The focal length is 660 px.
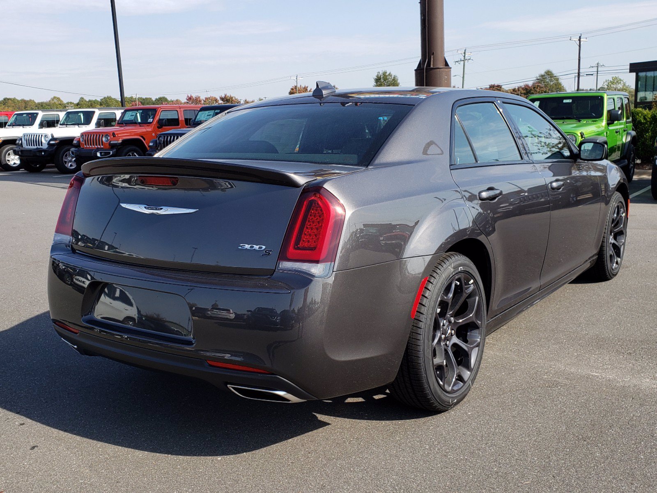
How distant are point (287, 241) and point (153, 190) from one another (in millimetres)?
711

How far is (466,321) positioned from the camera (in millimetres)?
3359

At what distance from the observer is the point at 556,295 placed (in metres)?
5.37

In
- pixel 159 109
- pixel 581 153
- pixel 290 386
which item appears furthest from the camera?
pixel 159 109

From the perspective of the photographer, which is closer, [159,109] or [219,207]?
[219,207]

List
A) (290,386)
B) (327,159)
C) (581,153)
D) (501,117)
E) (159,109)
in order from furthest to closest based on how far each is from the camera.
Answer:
1. (159,109)
2. (581,153)
3. (501,117)
4. (327,159)
5. (290,386)

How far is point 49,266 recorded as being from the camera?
3.24 metres

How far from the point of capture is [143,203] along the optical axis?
2.88 m

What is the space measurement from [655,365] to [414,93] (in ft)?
6.85

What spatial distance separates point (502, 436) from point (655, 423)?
0.75 metres

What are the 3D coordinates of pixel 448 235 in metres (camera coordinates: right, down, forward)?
(0.56, -0.05, 3.08)

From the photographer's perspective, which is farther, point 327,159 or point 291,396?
point 327,159

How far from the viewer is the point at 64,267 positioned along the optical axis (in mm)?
3102

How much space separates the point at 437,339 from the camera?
3.17m

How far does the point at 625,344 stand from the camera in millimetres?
4148

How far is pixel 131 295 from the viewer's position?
9.22ft

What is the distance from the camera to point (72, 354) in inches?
161

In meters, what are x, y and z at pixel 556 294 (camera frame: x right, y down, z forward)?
(1.87, 0.39, 5.39)

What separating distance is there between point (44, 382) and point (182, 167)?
1.68 m

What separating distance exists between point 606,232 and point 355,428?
320 centimetres

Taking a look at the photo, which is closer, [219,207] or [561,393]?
[219,207]

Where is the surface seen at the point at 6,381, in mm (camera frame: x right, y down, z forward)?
(-1799, 752, 3672)

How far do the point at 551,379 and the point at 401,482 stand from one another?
4.55 feet
